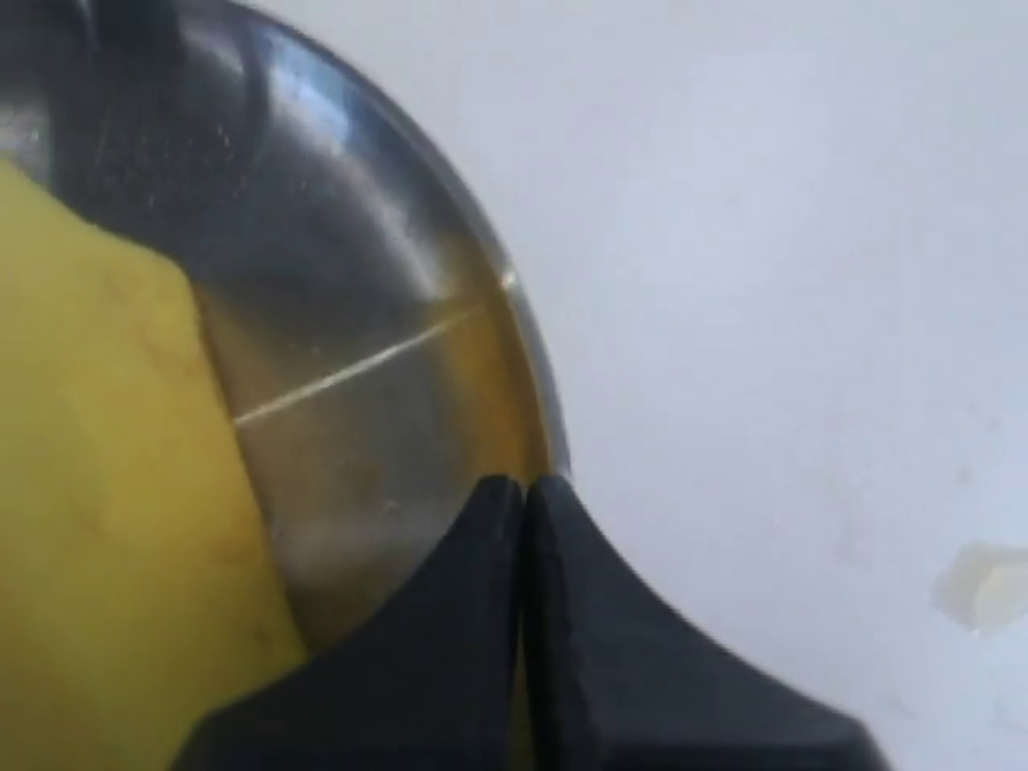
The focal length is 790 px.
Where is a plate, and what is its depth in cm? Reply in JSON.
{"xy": [370, 322], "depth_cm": 16.4}
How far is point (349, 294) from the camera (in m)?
0.166
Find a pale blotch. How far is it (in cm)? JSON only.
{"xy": [982, 583], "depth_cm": 14.5}
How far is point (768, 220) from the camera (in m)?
0.167
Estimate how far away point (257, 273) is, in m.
0.170
